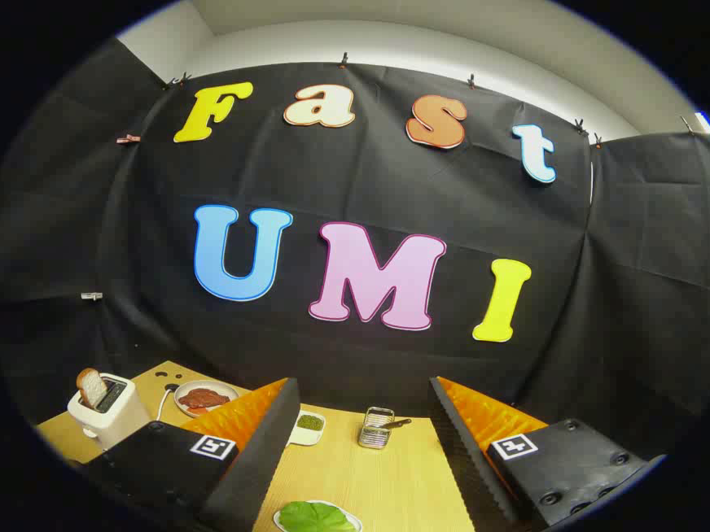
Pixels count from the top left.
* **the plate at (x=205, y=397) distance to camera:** 597 mm
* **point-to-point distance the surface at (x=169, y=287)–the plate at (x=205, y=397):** 439 mm
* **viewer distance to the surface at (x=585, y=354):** 634 mm
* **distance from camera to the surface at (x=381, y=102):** 739 mm
